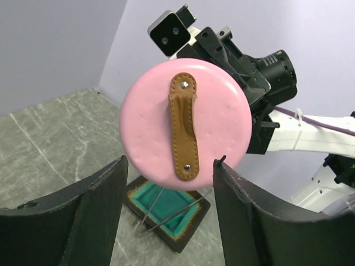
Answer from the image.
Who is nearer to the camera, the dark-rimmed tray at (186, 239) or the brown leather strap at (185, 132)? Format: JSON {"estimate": "brown leather strap"}
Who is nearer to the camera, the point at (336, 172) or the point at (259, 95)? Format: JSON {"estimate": "point at (259, 95)"}
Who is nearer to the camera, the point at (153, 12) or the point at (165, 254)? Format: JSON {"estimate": "point at (165, 254)"}
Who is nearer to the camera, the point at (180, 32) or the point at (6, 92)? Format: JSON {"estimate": "point at (180, 32)"}
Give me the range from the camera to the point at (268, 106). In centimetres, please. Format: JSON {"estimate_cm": 34.8}
